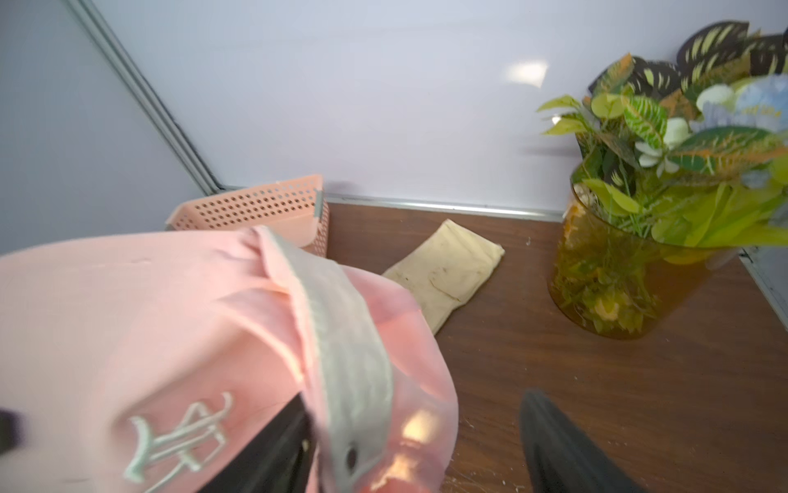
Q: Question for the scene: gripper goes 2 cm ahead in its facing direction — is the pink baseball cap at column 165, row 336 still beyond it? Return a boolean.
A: true
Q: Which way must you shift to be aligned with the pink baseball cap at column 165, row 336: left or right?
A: left
